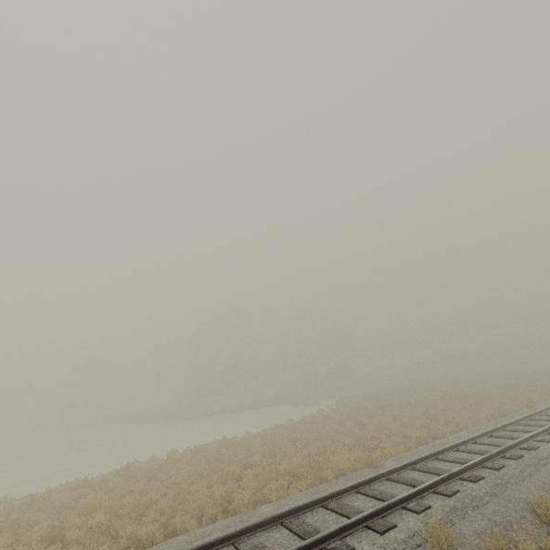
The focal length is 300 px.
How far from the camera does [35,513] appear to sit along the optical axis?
1096 cm

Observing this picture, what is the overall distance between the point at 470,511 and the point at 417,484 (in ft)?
5.06

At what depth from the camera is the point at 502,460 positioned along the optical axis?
30.4 ft

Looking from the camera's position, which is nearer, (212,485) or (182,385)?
(212,485)

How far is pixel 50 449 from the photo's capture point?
104ft

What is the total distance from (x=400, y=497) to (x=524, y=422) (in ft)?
35.1

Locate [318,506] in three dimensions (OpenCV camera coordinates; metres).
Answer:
(1.12, 5.94, 7.65)

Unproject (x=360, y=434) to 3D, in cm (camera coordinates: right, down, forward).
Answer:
(463, 871, 1611)

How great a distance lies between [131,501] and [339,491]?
7.55 metres

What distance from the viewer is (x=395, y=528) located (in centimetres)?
630

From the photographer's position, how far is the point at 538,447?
391 inches

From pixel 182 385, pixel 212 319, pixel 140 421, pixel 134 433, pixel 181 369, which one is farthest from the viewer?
pixel 181 369

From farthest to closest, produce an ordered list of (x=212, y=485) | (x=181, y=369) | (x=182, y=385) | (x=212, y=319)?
(x=181, y=369) > (x=182, y=385) > (x=212, y=319) > (x=212, y=485)

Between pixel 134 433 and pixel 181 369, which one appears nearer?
pixel 134 433

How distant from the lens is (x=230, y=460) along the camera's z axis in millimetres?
15016

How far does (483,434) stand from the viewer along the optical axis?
467 inches

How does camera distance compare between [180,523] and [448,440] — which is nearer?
[180,523]
